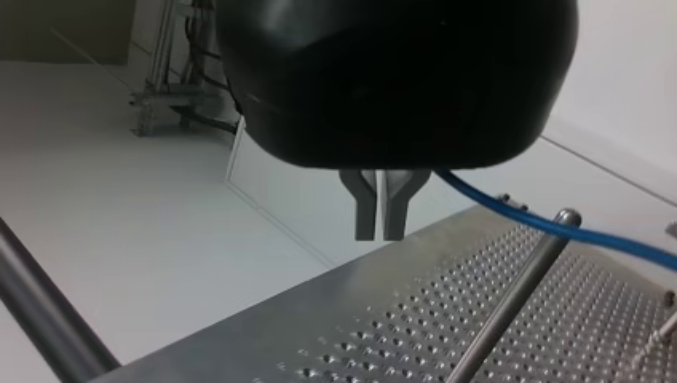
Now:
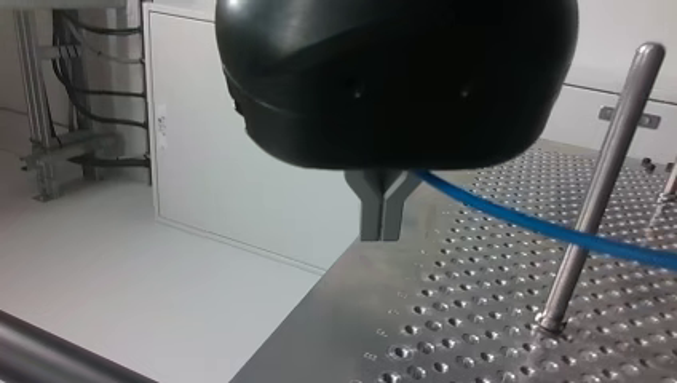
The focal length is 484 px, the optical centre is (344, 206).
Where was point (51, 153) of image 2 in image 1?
[158, 97]
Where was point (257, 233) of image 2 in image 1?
[305, 227]
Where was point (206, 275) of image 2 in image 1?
[247, 248]
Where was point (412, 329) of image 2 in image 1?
[311, 368]
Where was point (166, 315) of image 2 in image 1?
[199, 271]
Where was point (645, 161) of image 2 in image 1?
[668, 295]
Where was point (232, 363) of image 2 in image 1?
hidden
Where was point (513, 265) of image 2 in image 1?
[444, 347]
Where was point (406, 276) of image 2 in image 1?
[338, 321]
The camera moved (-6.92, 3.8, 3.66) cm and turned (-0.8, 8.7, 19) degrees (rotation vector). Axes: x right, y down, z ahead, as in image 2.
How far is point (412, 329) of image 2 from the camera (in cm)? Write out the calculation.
Same point in image 1: (311, 368)
Lens distortion: small
Corrected for the turn = (311, 368) rotated by (0.8, -8.7, -19) degrees = (292, 377)
Disparity in x = 292 − 412 = -120 px
Pixels from centre = 292 − 344 = -52 px
Depth = (focal length × move right − pixels from centre × move ahead) ÷ disparity = (484 × (-6.92) − (-52) × 3.66) ÷ (-120) = (-3349.28 − (-190.32)) ÷ (-120) = -3158.96 ÷ (-120) = 26.3 cm
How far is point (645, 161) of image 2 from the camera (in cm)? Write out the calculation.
Same point in image 1: (668, 295)
Lens distortion: small
Corrected for the turn = (668, 295) rotated by (0.8, -8.7, -19) degrees = (580, 192)
Disparity in x = 580 − 645 = -65 px
Pixels from centre = 580 − 344 = 236 px
Depth = (focal length × move right − pixels from centre × move ahead) ÷ disparity = (484 × (-6.92) − 236 × 3.66) ÷ (-65) = (-3349.28 − 863.76) ÷ (-65) = -4213.04 ÷ (-65) = 64.8 cm
